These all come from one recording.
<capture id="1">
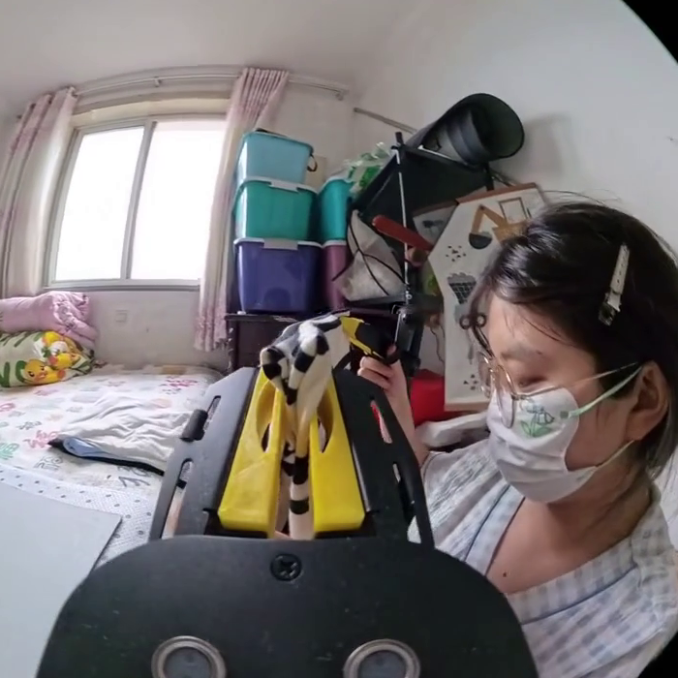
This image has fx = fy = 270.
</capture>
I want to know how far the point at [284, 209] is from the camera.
1.95m
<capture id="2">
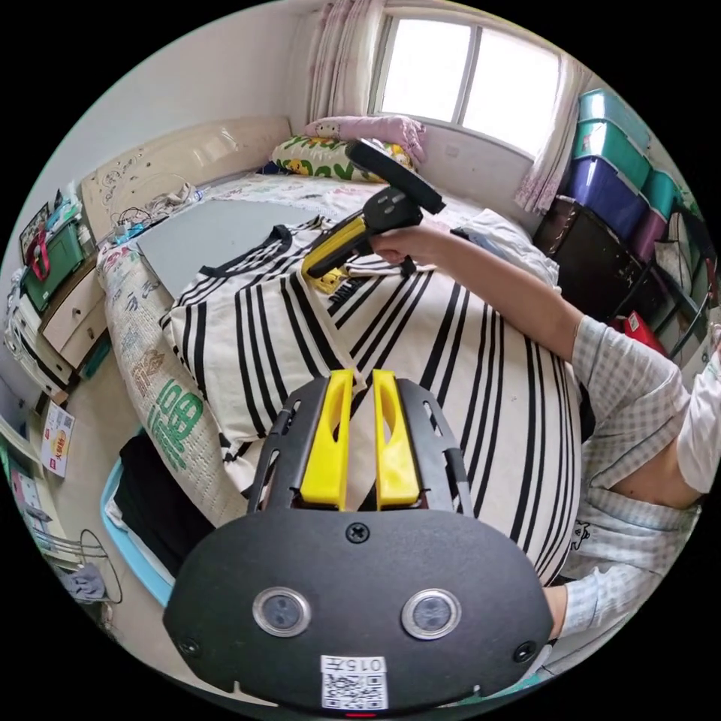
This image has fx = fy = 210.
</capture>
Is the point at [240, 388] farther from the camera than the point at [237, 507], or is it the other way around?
the point at [240, 388]
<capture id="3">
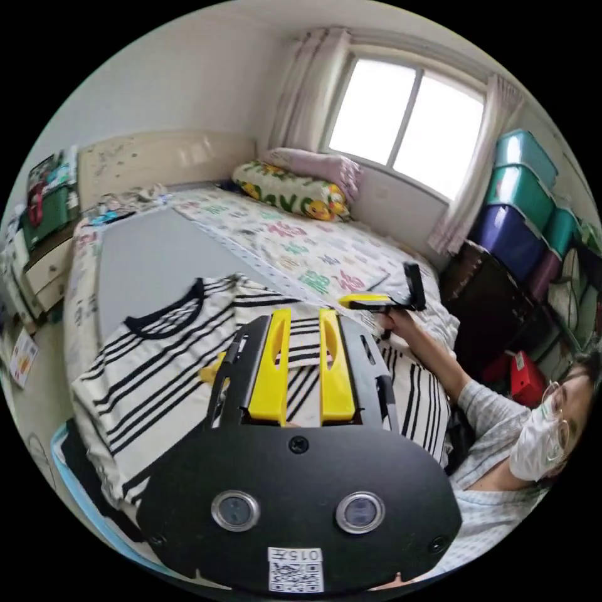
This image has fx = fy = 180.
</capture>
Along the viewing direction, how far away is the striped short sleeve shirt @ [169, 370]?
0.34m
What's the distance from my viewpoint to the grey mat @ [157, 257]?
0.64m
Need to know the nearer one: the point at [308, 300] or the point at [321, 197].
the point at [308, 300]
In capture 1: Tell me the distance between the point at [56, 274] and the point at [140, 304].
1.38m
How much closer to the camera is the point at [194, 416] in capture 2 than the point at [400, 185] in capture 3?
1.41m
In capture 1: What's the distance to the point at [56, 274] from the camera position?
2.05m
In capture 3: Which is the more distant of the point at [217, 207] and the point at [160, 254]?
the point at [217, 207]
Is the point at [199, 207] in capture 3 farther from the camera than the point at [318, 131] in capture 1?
no
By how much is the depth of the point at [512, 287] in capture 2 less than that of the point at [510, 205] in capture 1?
0.63m
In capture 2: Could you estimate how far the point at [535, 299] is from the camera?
0.34m
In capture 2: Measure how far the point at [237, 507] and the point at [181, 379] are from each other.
0.25m
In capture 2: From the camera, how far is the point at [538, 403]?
0.31m
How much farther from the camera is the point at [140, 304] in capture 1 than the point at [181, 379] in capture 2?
2.04m
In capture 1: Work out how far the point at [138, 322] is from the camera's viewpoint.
2.35m
